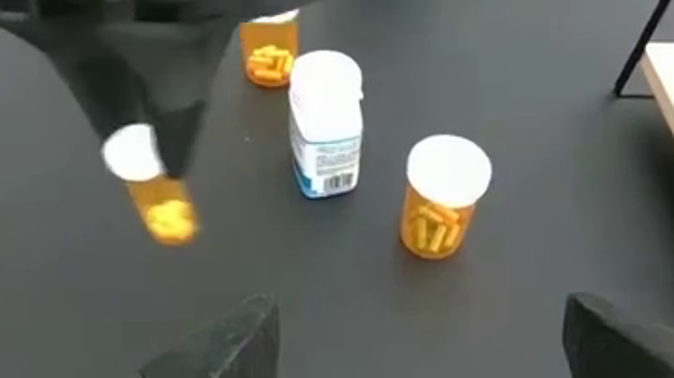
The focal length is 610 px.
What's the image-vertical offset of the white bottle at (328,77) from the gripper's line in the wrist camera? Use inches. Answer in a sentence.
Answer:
In the wrist view, the vertical jog that puts the tool tip in line with the white bottle at (328,77) is 0.3 in up.
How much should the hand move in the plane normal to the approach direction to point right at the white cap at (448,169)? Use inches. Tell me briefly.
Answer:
You'd move 1.4 in right and 1.5 in down.
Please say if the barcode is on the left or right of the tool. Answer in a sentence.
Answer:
In this image, the barcode sits on the gripper's left.
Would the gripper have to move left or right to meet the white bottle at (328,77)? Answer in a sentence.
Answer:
The lateral correction needed for the white bottle at (328,77) is to the left.
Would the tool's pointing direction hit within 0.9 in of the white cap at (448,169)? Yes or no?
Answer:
No.
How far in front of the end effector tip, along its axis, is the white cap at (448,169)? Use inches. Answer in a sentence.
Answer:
In the pointing direction, the distance still to close between the jaws and the white cap at (448,169) is 8.7 in.
